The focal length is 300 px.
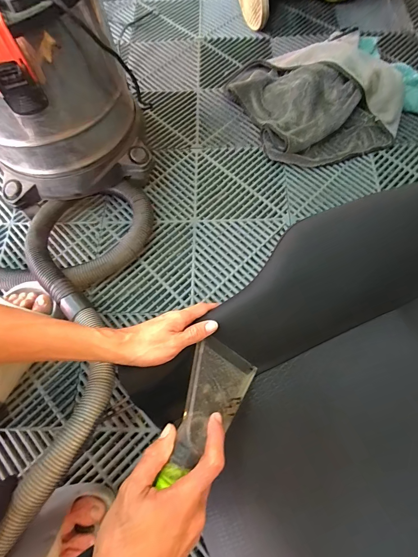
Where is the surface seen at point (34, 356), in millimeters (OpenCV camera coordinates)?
(-192, 86, 327)

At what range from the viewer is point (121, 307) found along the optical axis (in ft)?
1.879

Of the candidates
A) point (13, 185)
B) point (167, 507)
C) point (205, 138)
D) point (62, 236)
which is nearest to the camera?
point (167, 507)

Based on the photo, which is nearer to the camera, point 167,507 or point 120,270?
point 167,507

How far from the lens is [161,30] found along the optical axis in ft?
2.824

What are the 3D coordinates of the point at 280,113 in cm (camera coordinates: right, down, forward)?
(16.8, -38.7, 69.9)

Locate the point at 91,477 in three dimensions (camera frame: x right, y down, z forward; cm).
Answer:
(-18.3, 31.1, 46.6)

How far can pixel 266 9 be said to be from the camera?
2.610ft

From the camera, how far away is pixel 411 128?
68.8cm

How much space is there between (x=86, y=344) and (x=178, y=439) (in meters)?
0.144

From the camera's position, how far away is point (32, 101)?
418 mm

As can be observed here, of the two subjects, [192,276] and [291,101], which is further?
[291,101]

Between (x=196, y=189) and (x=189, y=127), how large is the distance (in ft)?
0.596

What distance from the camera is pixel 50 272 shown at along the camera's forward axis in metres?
0.517

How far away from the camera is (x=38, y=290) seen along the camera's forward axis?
1.769 feet

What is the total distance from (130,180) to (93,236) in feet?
0.488

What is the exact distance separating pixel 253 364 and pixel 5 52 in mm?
505

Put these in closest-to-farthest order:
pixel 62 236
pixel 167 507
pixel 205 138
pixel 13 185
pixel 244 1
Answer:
pixel 167 507 → pixel 13 185 → pixel 62 236 → pixel 205 138 → pixel 244 1

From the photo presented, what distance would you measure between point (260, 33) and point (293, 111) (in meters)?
0.341

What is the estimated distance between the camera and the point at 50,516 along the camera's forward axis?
398 mm

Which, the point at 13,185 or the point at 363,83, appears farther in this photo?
the point at 363,83

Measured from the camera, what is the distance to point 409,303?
1.427ft

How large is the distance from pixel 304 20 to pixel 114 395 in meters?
1.074
